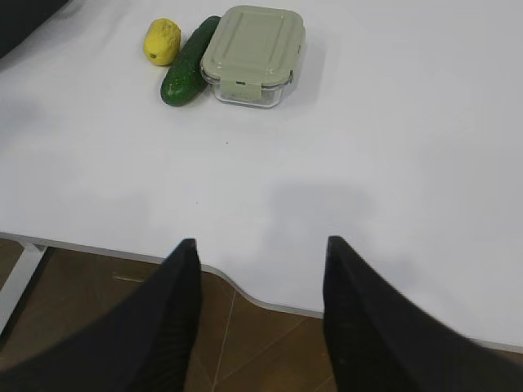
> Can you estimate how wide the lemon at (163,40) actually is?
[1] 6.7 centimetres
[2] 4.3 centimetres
2
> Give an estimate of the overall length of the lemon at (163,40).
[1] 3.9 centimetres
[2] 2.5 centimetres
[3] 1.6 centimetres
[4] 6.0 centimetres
4
